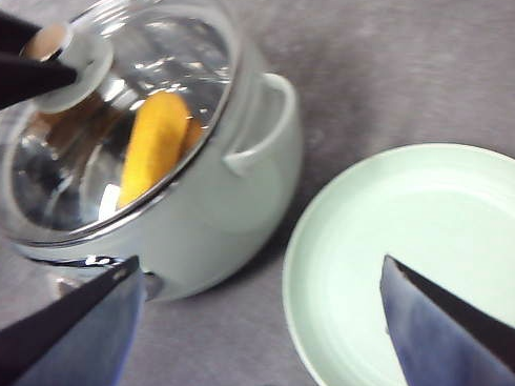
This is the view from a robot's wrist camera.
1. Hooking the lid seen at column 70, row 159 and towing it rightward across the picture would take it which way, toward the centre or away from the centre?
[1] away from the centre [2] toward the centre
[2] toward the centre
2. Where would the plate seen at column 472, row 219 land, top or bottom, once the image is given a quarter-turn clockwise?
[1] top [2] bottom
[2] bottom
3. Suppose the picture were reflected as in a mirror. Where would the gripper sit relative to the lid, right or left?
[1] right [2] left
[2] left
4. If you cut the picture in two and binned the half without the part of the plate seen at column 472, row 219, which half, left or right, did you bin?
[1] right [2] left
[2] left
